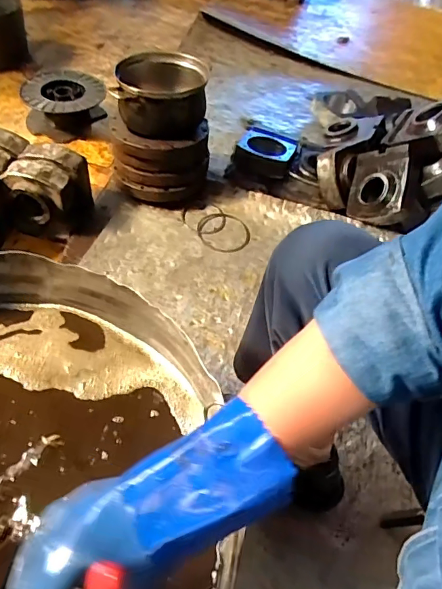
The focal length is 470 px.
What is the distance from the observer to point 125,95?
3.623 feet

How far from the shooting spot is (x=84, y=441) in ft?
1.80

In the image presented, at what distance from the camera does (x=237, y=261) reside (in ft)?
3.91

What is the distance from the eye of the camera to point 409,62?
2115 millimetres

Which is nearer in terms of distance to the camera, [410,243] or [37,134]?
[410,243]

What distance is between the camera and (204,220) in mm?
1252

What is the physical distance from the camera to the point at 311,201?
1.35m

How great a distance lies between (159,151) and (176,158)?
0.05m

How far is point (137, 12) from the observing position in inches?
80.86

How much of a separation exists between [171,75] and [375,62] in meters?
1.25

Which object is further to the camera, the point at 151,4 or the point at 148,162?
the point at 151,4

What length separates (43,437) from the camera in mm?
543

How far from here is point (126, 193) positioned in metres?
1.23

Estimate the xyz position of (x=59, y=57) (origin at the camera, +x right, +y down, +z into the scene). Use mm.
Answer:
(-616, -897, 1790)

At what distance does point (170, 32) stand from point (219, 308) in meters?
1.40

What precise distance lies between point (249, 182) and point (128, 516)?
1.12 meters

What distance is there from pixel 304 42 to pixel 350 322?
2.12 metres

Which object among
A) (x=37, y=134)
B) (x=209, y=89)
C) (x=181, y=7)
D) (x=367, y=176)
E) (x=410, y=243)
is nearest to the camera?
(x=410, y=243)

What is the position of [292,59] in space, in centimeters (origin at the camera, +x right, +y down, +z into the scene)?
(27.3, -91.1, 189.1)

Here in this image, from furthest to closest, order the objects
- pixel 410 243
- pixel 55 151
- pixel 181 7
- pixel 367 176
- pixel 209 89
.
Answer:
pixel 181 7 → pixel 209 89 → pixel 367 176 → pixel 55 151 → pixel 410 243

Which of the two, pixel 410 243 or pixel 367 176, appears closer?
pixel 410 243

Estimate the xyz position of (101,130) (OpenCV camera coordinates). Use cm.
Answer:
(-38.2, -52.4, 150.3)

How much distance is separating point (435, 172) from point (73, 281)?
1.05 m
